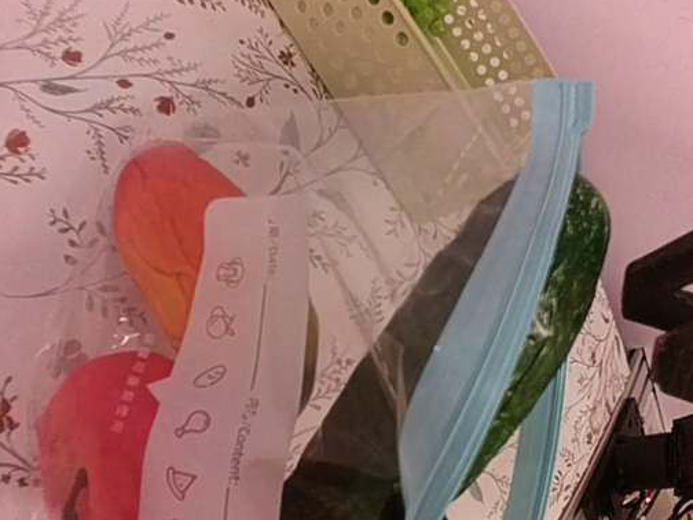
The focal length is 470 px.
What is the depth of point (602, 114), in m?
0.56
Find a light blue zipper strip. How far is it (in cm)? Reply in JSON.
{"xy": [468, 372], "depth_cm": 7.9}
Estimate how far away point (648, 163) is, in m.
0.54
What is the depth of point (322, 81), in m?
0.29
